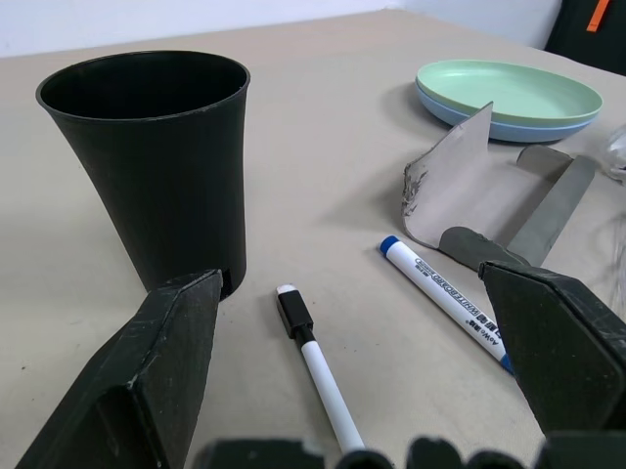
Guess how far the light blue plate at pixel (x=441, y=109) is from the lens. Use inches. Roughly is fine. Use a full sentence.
The camera is separated from the light blue plate at pixel (x=441, y=109) by 13 inches.

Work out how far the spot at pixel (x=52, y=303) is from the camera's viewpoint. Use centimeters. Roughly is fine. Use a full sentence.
Along the camera's viewing axis, the spot at pixel (x=52, y=303) is 19 centimeters out.

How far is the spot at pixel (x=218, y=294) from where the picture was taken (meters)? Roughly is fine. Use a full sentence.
Looking through the camera, the spot at pixel (x=218, y=294) is about 0.11 meters away.

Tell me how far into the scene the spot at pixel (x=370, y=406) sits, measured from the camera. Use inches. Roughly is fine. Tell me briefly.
The depth of the spot at pixel (x=370, y=406) is 6 inches.

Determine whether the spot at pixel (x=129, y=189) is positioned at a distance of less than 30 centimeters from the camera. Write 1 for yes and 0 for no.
1

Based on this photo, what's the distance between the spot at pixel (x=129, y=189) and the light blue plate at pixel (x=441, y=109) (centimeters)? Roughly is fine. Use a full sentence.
A string stretched from the spot at pixel (x=129, y=189) to the light blue plate at pixel (x=441, y=109) would measure 29 centimeters.

